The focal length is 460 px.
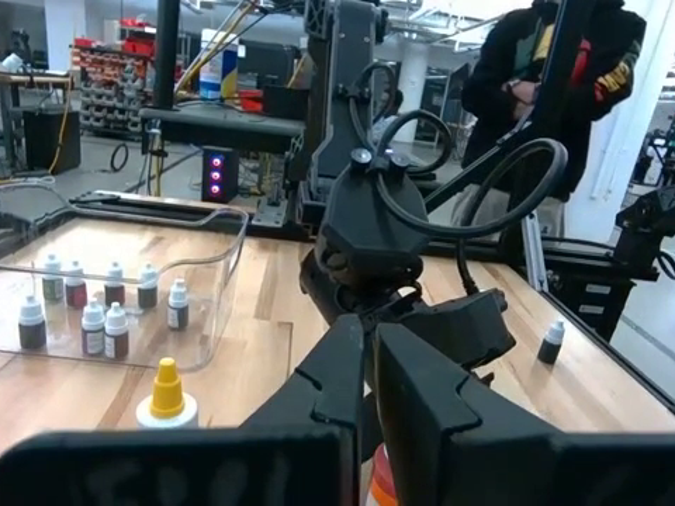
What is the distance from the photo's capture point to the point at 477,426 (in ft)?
0.190

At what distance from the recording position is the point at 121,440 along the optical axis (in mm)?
34

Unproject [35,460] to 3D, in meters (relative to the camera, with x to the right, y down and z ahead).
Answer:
(-0.023, 0.016, 0.034)

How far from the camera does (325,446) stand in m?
0.035

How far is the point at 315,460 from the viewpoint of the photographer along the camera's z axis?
3.5 centimetres

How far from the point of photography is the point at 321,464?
0.035 meters

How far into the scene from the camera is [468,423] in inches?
2.33

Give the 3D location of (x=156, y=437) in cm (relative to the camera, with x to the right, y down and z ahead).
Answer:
(-1.4, 1.4, 3.4)

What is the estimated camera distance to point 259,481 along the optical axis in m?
0.034

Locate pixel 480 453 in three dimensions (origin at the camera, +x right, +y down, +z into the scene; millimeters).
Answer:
(16, 22, 50)

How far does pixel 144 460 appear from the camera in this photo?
3.4 centimetres

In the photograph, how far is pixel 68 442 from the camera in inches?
1.34
